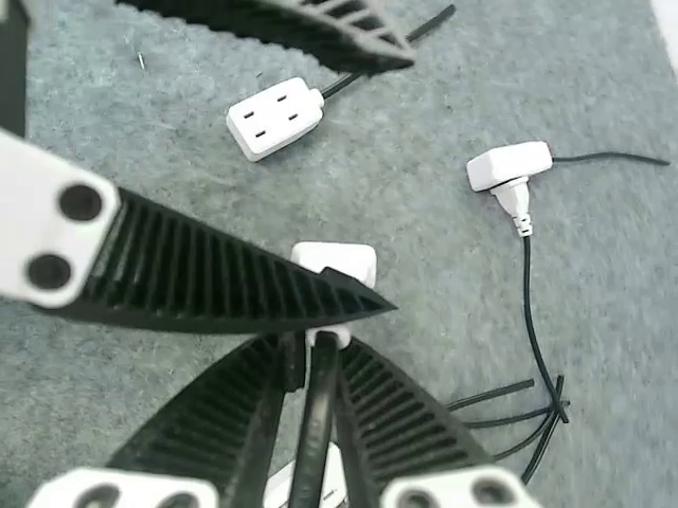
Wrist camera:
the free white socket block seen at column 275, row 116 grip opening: 32 mm
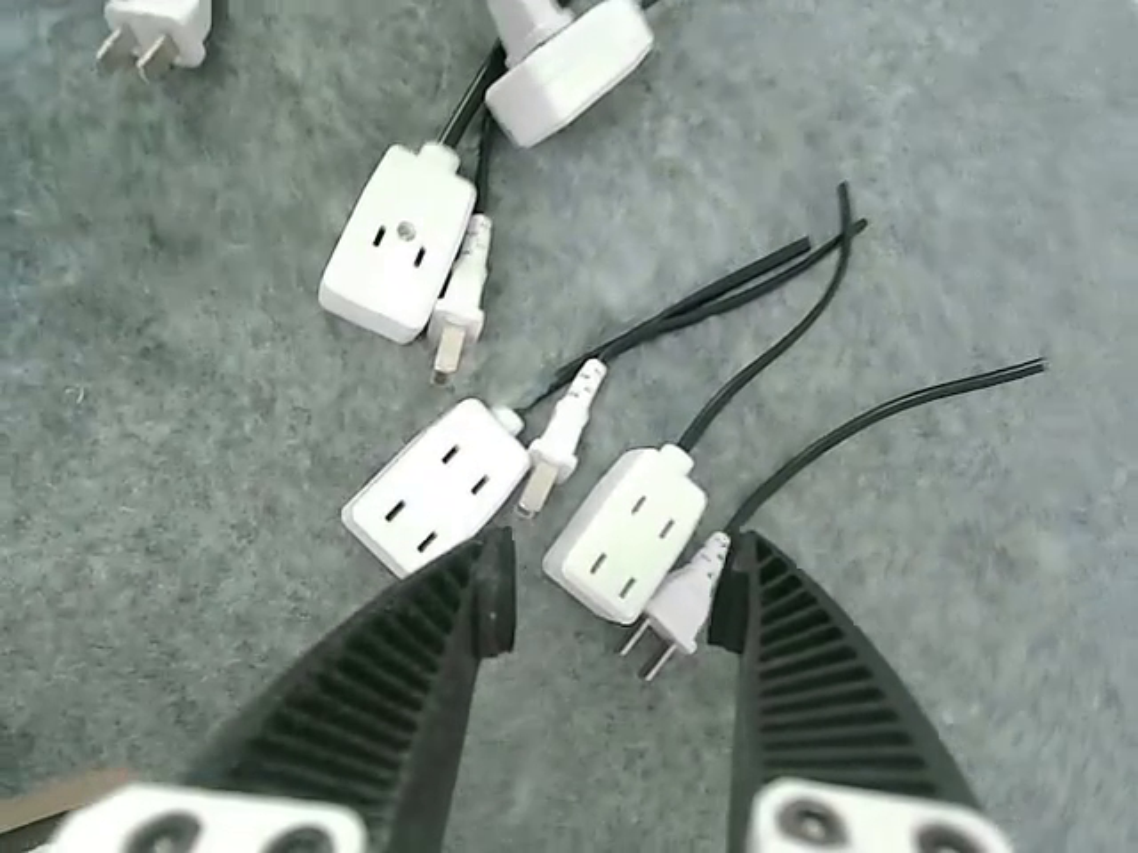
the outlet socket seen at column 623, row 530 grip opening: 32 mm
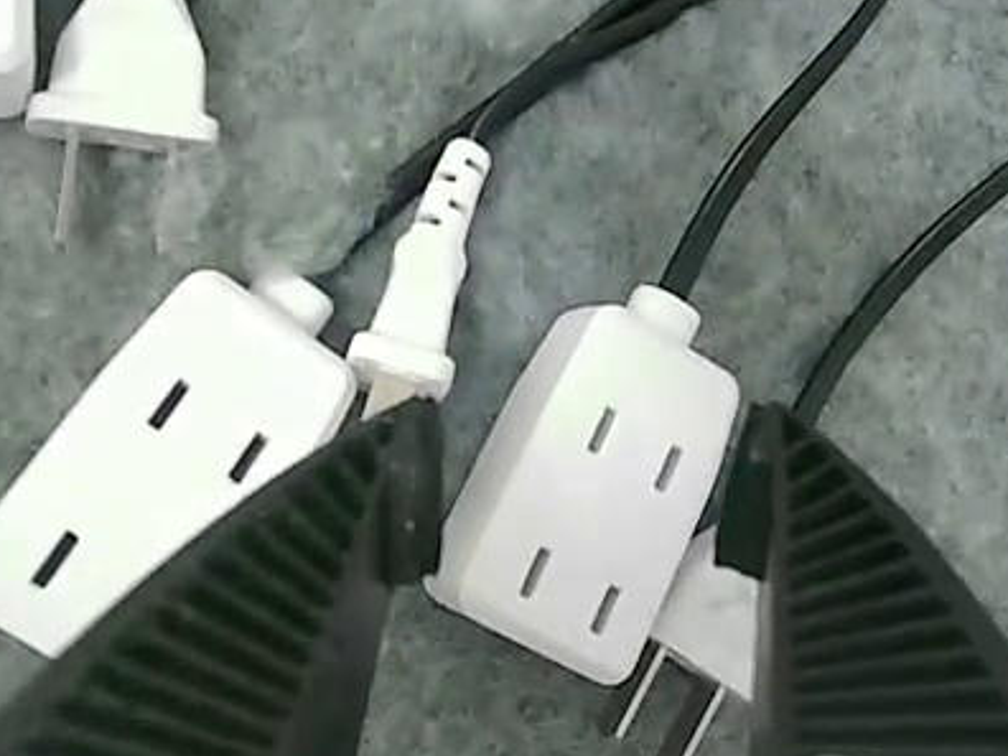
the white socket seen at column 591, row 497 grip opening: 32 mm
